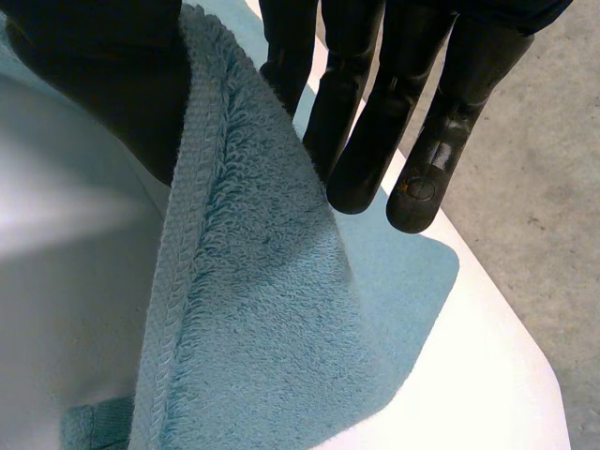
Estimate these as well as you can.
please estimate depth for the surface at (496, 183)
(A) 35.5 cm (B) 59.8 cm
B
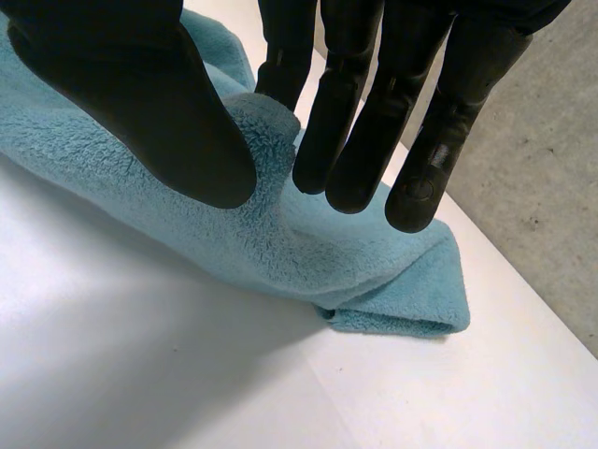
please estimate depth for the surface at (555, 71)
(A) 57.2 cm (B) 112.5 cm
A
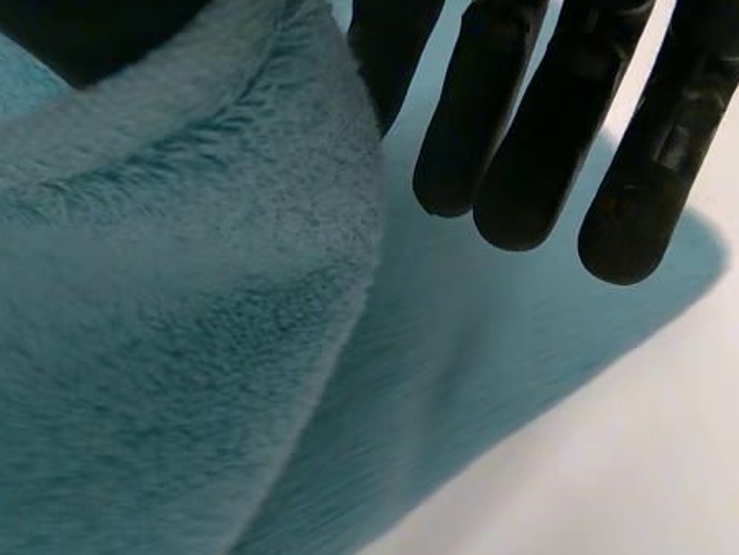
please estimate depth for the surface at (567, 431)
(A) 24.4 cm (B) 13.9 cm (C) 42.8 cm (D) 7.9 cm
A
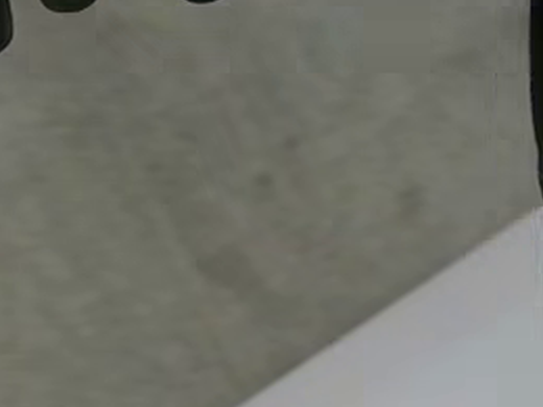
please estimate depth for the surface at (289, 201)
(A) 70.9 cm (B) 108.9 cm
A
